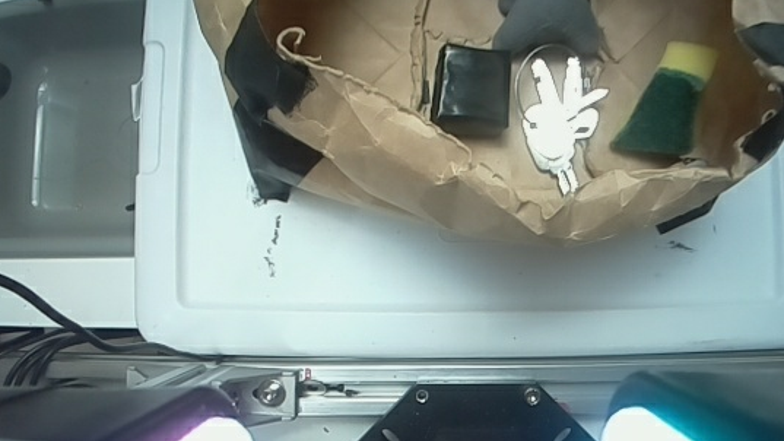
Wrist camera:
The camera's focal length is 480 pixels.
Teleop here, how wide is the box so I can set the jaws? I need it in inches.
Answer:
1.7
